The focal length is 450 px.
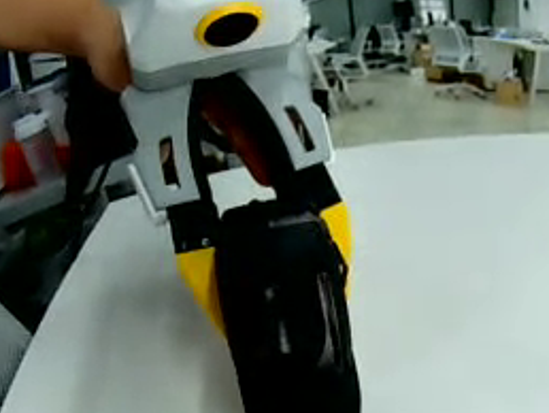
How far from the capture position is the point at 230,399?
0.20 metres

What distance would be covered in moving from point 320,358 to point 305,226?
0.05m

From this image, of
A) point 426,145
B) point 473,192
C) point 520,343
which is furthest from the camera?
point 426,145

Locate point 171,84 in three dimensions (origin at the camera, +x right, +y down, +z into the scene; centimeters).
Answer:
(-4.9, -6.0, 20.7)

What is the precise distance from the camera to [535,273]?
241 millimetres

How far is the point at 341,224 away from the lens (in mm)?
216

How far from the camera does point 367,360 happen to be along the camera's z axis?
20.2cm

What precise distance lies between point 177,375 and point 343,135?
2.88m

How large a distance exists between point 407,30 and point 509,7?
1.36 meters

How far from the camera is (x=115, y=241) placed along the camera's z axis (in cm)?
41.8

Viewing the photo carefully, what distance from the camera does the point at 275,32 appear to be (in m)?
0.19

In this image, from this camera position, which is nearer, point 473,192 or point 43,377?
point 43,377

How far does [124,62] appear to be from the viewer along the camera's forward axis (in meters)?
0.23

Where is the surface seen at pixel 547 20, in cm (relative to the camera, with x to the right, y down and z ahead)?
(304.0, -243.4, 434.9)

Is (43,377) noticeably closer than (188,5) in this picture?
No

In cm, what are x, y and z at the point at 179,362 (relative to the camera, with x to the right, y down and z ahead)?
(-5.3, 8.2, 23.1)

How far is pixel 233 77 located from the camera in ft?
0.74

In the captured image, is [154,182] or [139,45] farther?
[154,182]

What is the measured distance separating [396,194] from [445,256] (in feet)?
0.38

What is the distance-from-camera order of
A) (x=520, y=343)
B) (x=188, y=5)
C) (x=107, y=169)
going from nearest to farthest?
(x=188, y=5) → (x=520, y=343) → (x=107, y=169)

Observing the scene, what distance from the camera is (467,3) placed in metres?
4.93

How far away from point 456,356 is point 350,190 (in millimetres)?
239
